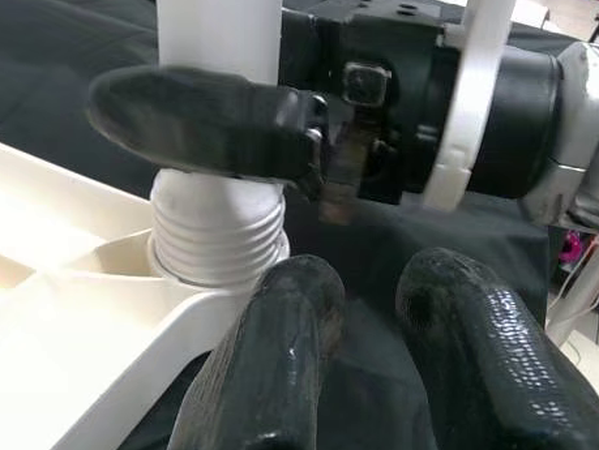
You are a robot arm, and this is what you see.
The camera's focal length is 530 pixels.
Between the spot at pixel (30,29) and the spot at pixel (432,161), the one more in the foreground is the spot at pixel (432,161).
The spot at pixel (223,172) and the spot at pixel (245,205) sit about 1.5 inches from each other.
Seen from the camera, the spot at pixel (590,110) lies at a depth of 5.4 inches.
